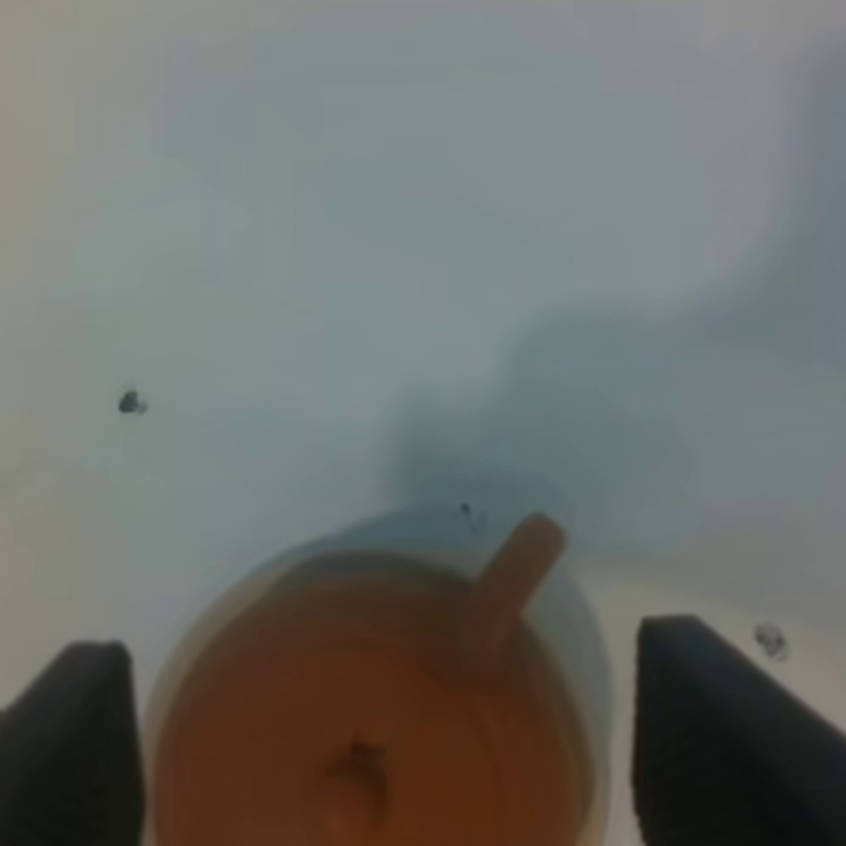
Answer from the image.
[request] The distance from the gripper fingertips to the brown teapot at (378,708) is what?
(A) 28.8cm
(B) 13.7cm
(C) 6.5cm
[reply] B
